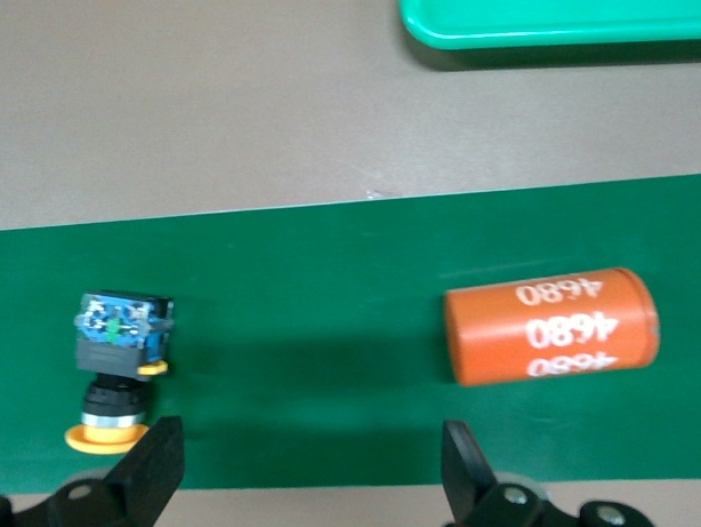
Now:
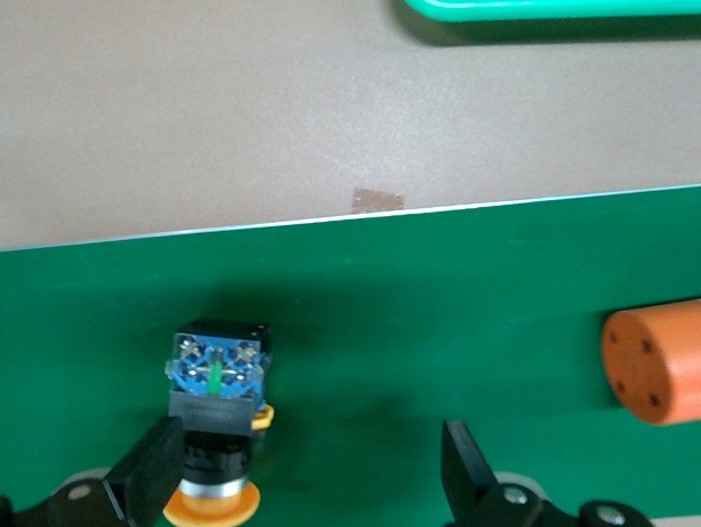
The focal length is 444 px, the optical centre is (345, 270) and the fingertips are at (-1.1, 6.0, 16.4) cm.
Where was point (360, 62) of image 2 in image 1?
[375, 85]
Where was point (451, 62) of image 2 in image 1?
[454, 84]
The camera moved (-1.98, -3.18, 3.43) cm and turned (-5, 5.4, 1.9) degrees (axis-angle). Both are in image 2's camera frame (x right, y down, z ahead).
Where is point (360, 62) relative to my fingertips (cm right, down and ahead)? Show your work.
Match in image 1: (375, 85)
Lens distortion: small
With the camera's turn undone = (375, 85) rotated by (5, -5.4, -1.9) degrees = (326, 38)
Shift in x = 326 - 360 = -34 px
Pixels from centre = 326 - 345 = -19 px
Depth = (focal length * move right - pixels from centre * move ahead) / shift = (444 * (-1.98) - (-19) * 3.43) / (-34) = (-879.12 - (-65.17)) / (-34) = -813.95 / (-34) = 23.9 cm
Right of the camera = (x - centre x) * depth / focal length = (360 - 345) * 23.9 / 444 = 0.8 cm
Down from the camera = (y - centre y) * depth / focal length = (62 - 270) * 23.9 / 444 = -11.2 cm
Offset = (right, down, depth) - fingertips = (0.8, -11.2, 23.9) - (-1.1, 6.0, 16.4) = (1.9, -17.2, 7.5) cm
If I closed now, would that point be between the fingertips? no
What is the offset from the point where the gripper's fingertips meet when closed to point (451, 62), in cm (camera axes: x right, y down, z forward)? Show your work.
Match in image 1: (454, 84)
Lens distortion: small
With the camera's turn undone = (454, 84) rotated by (5, -5.4, -1.9) degrees = (407, 38)
Shift in x = 407 - 451 = -44 px
Pixels from centre = 407 - 345 = 62 px
Depth = (focal length * move right - pixels from centre * move ahead) / shift = (444 * (-1.98) - 62 * 3.43) / (-44) = (-879.12 - 212.66) / (-44) = -1091.78 / (-44) = 24.8 cm
Right of the camera = (x - centre x) * depth / focal length = (451 - 345) * 24.8 / 444 = 5.9 cm
Down from the camera = (y - centre y) * depth / focal length = (62 - 270) * 24.8 / 444 = -11.6 cm
Offset = (right, down, depth) - fingertips = (5.9, -11.6, 24.8) - (-1.1, 6.0, 16.4) = (7.0, -17.6, 8.4) cm
If I closed now, would that point be between the fingertips? no
